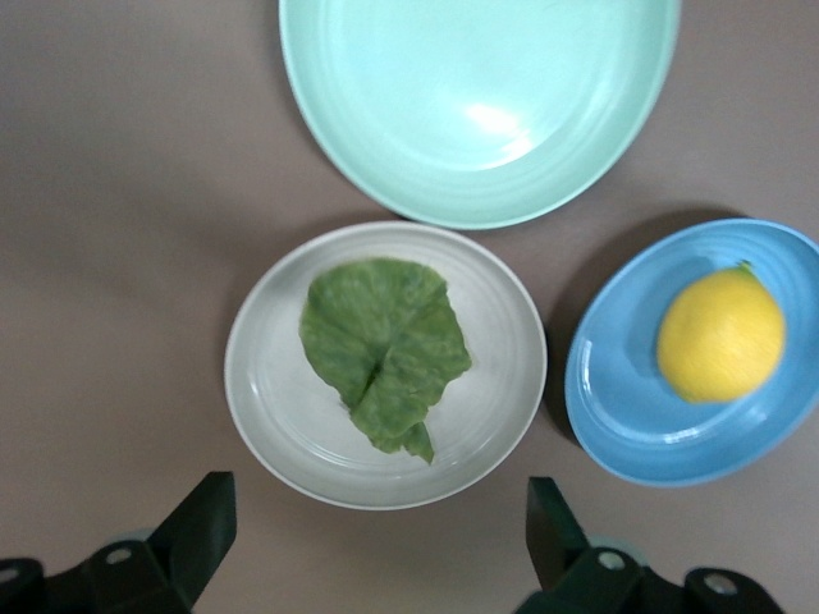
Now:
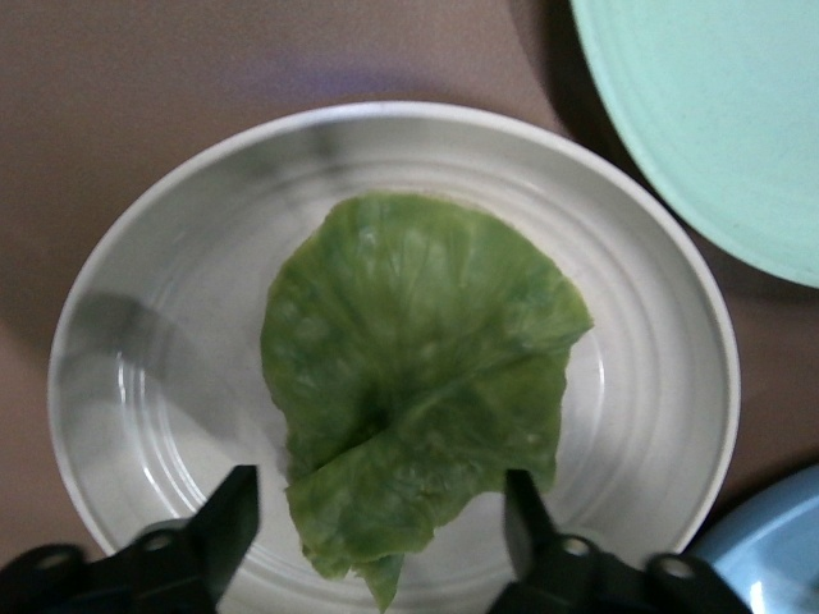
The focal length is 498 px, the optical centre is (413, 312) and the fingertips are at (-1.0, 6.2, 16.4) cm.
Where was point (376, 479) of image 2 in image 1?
[384, 393]
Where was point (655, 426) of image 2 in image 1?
[507, 311]
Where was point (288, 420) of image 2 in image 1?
[336, 388]
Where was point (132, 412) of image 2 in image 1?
[264, 409]
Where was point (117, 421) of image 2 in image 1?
[259, 414]
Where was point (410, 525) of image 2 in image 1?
[412, 409]
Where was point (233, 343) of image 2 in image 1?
[296, 365]
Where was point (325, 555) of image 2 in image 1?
[382, 440]
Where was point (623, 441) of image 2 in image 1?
[500, 324]
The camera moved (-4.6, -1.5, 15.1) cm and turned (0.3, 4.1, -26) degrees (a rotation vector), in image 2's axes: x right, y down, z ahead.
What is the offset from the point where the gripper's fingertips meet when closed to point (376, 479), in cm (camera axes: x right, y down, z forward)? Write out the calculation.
In image 1: (384, 393)
Lens distortion: small
Corrected for the turn = (384, 393) rotated by (-0.3, -4.1, 26) degrees = (316, 367)
Shift in y = 367 − 479 = -112 px
Pixels from centre = 367 − 312 = 55 px
Depth = (focal length × move down − pixels from centre × move ahead) / shift = (498 × (-1.5) − 55 × 15.1) / (-112) = (-747 − 830.5) / (-112) = -1577.5 / (-112) = 14.1 cm
Right of the camera = (x − centre x) × depth / focal length = (376 − 413) × 14.1 / 498 = -1.0 cm
Down from the camera = (y − centre y) × depth / focal length = (479 − 312) × 14.1 / 498 = 4.7 cm
Offset = (right, down, depth) − fingertips = (-1.0, 4.7, 14.1) − (-1.0, 6.2, 16.4) = (0.0, -1.5, -2.3) cm
Would the fingertips close on that exact spot? maybe
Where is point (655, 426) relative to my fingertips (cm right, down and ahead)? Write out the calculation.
In image 1: (507, 311)
Lens distortion: small
Corrected for the turn = (507, 311) rotated by (-0.3, -4.1, 26) degrees = (462, 347)
Shift in x = 462 − 655 = -193 px
Pixels from centre = 462 − 413 = 49 px
Depth = (focal length × move right − pixels from centre × move ahead) / shift = (498 × (-4.6) − 49 × 15.1) / (-193) = (-2290.8 − 739.9) / (-193) = -3030.7 / (-193) = 15.7 cm
Right of the camera = (x − centre x) × depth / focal length = (655 − 413) × 15.7 / 498 = 7.6 cm
Down from the camera = (y − centre y) × depth / focal length = (426 − 312) × 15.7 / 498 = 3.6 cm
Offset = (right, down, depth) − fingertips = (7.6, 3.6, 15.7) − (-1.0, 6.2, 16.4) = (8.6, -2.6, -0.7) cm
Would the fingertips close on that exact spot? no
